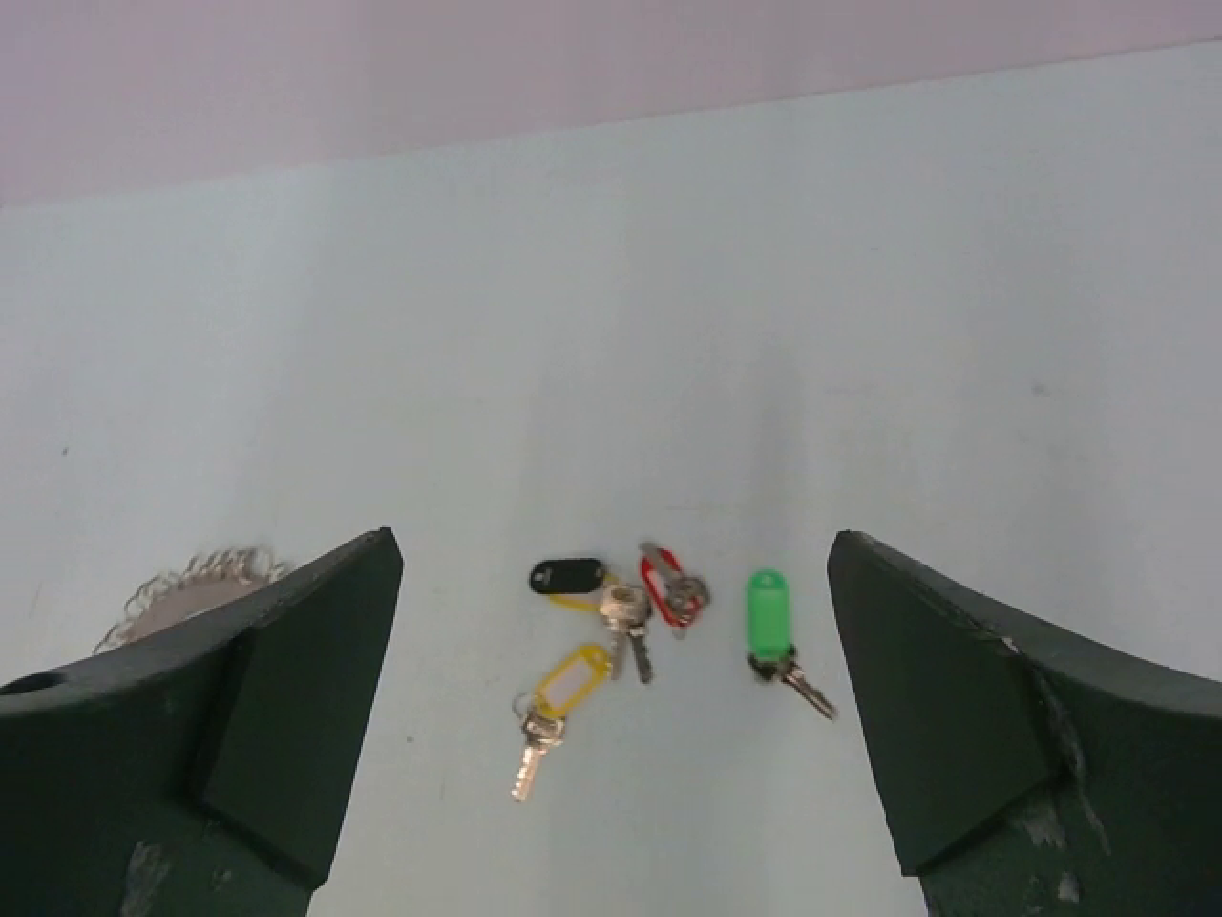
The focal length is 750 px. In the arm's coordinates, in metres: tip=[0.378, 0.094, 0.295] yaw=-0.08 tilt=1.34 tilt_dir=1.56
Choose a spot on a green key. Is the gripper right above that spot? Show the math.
Green key: pixel (770, 639)
Spot straight below the gripper: (765, 714)
Gap right in the image ≈ 0.006 m
Gap up in the image ≈ 0.038 m
Image right, in the arm's axes = (cos(yaw), sin(yaw)) = (cos(-0.08), sin(-0.08)) = (0.997, -0.080)
Image up, in the arm's axes = (-sin(yaw), cos(yaw)) = (0.080, 0.997)
Move = gap right × image right + gap up × image up = 0.006 × (0.997, -0.080) + 0.038 × (0.080, 0.997) = (0.009, 0.037) m
New position = tip + move = (0.378, 0.094) + (0.009, 0.037) = (0.387, 0.131) m
Distance to move = √(0.009² + 0.037²) = 0.038 m
Lined up (within 0.02 m)? 0.038 ≥ 0.02, so no
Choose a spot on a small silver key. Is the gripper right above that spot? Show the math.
Small silver key: pixel (545, 734)
Spot straight below the gripper: (765, 714)
Gap right in the image ≈ -0.122 m
Gap up in the image ≈ -0.008 m
Image right, in the arm's axes = (cos(yaw), sin(yaw)) = (cos(-0.08), sin(-0.08)) = (0.997, -0.080)
Image up, in the arm's axes = (-sin(yaw), cos(yaw)) = (0.080, 0.997)
Move = gap right × image right + gap up × image up = -0.122 × (0.997, -0.080) + (-0.008) × (0.080, 0.997) = (-0.122, 0.002) m
New position = tip + move = (0.378, 0.094) + (-0.122, 0.002) = (0.256, 0.096) m
Distance to move = √((-0.122)² + 0.002²) = 0.122 m
Lined up (within 0.02 m)? 0.122 ≥ 0.02, so no
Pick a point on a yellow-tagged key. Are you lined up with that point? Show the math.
Yellow-tagged key: pixel (569, 682)
Spot straight below the gripper: (765, 714)
Gap right in the image ≈ -0.107 m
Gap up in the image ≈ 0.020 m
Image right, in the arm's axes = (cos(yaw), sin(yaw)) = (cos(-0.08), sin(-0.08)) = (0.997, -0.080)
Image up, in the arm's axes = (-sin(yaw), cos(yaw)) = (0.080, 0.997)
Move = gap right × image right + gap up × image up = -0.107 × (0.997, -0.080) + 0.020 × (0.080, 0.997) = (-0.105, 0.028) m
New position = tip + move = (0.378, 0.094) + (-0.105, 0.028) = (0.273, 0.122) m
Distance to move = √((-0.105)² + 0.028²) = 0.109 m
Lined up (within 0.02 m)? 0.109 ≥ 0.02, so no
